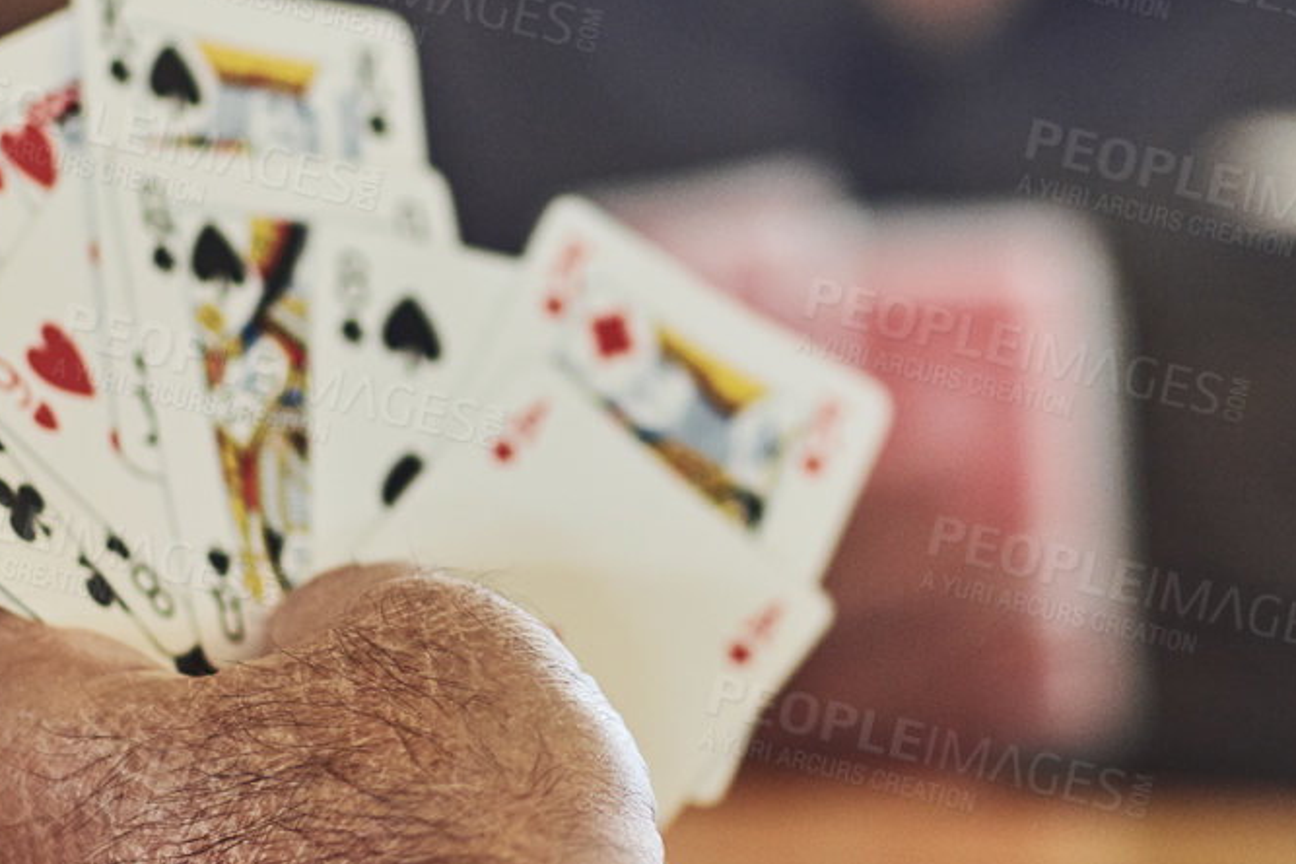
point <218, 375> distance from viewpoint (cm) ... 48.4
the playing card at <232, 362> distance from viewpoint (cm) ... 48.4
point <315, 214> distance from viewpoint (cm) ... 49.9
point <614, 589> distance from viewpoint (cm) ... 50.3
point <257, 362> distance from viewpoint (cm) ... 48.5
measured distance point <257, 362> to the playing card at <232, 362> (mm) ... 4
